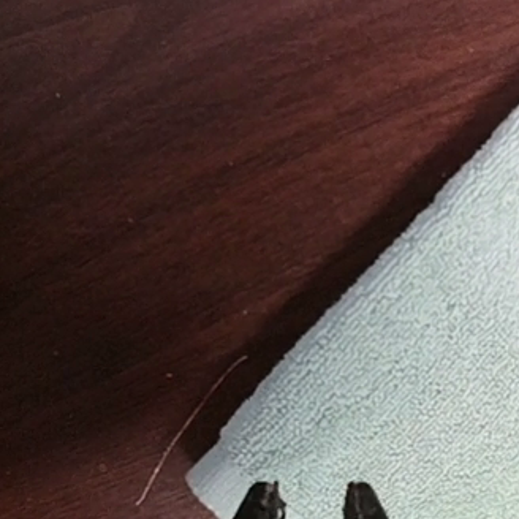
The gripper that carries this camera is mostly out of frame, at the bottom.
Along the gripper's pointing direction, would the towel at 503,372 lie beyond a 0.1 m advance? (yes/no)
no

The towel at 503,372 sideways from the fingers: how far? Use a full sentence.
Seen from the wrist camera, the towel at 503,372 is offset from the fingertips by 2.2 in to the right.

